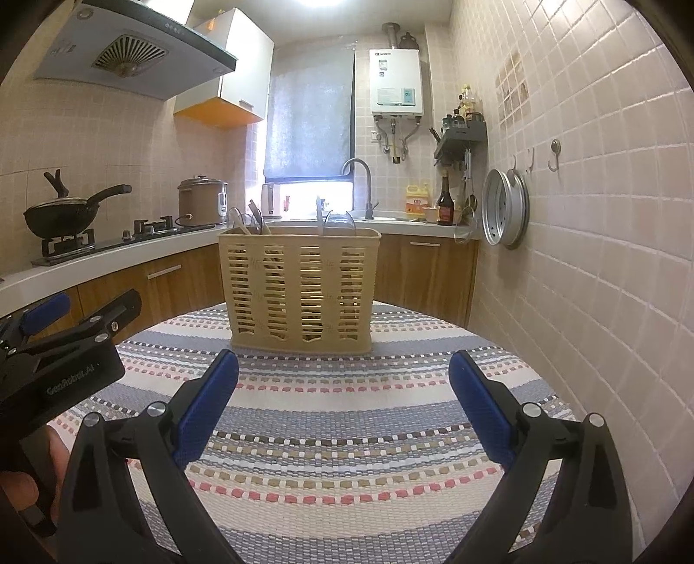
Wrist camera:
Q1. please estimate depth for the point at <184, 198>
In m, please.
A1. 1.100

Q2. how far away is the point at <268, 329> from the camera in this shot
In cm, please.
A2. 31.5

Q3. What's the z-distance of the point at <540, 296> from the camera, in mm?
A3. 560

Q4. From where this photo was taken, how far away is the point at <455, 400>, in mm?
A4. 240

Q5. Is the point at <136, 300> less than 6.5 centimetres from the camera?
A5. No.

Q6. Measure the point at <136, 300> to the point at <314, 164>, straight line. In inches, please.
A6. 72.6

